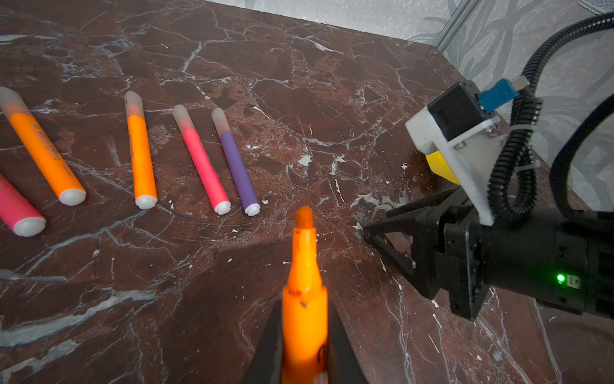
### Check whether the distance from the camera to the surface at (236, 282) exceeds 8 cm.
Yes.

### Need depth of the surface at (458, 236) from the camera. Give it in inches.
5.4 in.

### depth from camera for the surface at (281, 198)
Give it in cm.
23.6 cm.

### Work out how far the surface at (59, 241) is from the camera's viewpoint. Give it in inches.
6.4 in.

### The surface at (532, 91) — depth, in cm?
13.0 cm.

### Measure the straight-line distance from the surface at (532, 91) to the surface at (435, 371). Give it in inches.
8.5 in.

